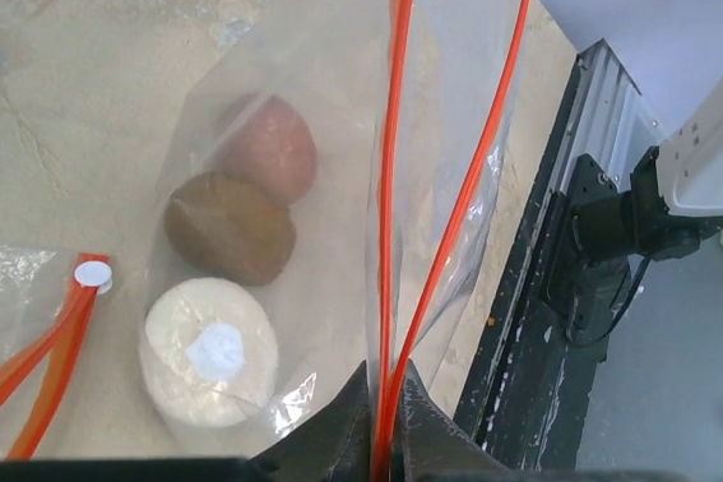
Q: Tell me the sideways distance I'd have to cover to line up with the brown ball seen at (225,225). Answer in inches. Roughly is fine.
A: 4 in to the left
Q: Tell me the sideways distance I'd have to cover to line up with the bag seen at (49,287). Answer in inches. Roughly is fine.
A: 7 in to the left
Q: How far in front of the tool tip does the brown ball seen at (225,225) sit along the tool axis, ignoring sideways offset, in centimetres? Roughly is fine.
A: Approx. 13 cm
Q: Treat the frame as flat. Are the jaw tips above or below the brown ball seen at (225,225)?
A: Below
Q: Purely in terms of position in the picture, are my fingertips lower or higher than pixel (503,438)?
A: Higher
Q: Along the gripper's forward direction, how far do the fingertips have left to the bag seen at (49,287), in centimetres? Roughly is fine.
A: Approx. 8 cm
